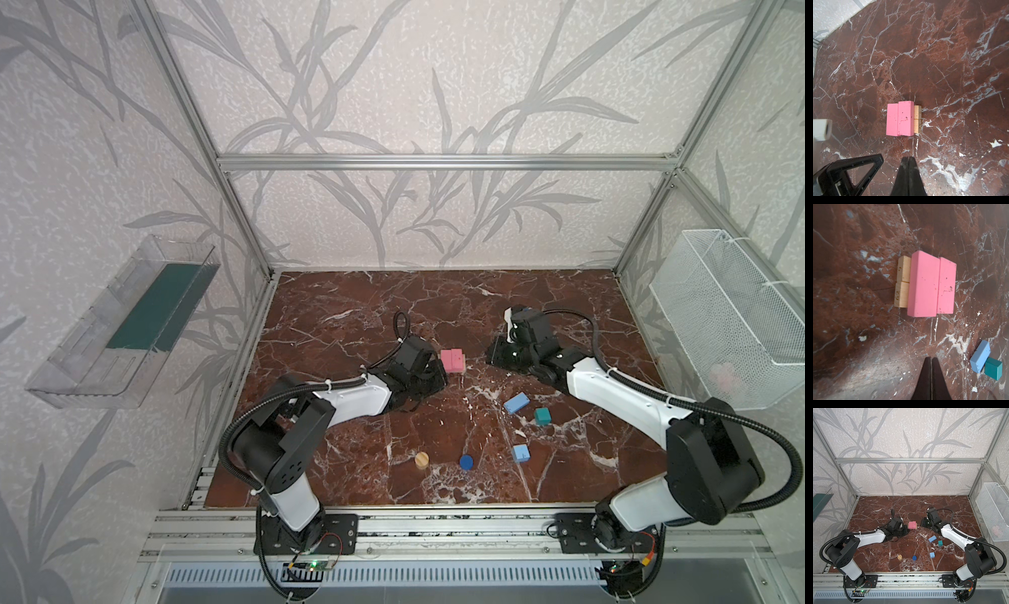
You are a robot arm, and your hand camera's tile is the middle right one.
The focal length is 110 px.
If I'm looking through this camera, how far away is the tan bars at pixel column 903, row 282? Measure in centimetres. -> 12 cm
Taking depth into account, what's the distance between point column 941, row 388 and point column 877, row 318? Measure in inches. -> 3 in
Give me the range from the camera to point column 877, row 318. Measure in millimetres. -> 120 mm
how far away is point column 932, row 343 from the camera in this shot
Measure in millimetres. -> 156 mm
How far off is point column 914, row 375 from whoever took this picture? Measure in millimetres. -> 144 mm
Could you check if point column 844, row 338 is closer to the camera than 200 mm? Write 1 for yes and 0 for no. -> 1
